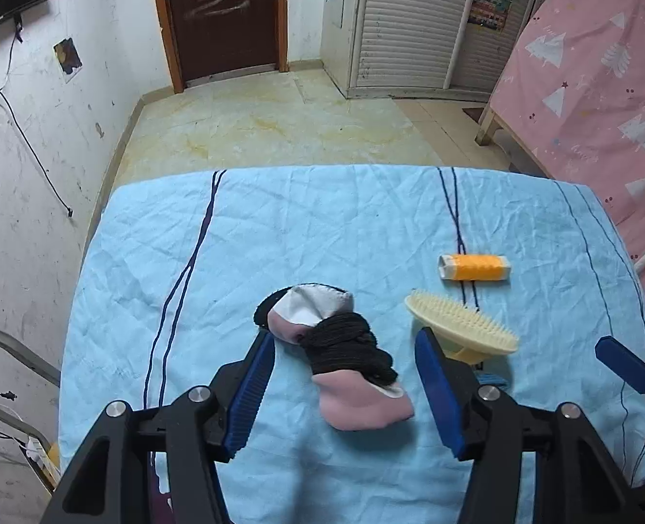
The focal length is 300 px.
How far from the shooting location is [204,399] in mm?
73

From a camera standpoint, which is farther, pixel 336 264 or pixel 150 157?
pixel 150 157

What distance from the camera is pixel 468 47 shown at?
4.841 ft

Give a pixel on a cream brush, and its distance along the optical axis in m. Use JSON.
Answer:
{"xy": [461, 327], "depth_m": 0.141}

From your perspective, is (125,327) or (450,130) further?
(450,130)

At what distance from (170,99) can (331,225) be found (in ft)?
7.52

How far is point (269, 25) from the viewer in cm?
163.0

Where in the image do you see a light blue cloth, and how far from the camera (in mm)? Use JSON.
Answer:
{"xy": [341, 224], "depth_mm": 222}

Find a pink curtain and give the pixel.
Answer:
(630, 79)

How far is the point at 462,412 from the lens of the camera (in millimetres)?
68

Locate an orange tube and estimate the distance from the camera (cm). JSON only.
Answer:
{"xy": [473, 267], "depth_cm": 19.0}

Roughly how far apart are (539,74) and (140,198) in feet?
5.36

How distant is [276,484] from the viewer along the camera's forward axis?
0.13m

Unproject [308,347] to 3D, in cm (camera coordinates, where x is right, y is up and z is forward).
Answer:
(-0.7, -4.3, 14.5)

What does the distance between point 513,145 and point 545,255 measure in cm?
160.4

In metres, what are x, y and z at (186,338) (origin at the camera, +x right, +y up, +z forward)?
(-0.088, -0.049, 0.172)

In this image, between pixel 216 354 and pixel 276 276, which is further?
pixel 276 276

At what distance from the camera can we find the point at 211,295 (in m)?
0.19

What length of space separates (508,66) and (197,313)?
174.4 cm

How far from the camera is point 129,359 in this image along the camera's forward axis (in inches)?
6.38

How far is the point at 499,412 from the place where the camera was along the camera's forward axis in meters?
0.06
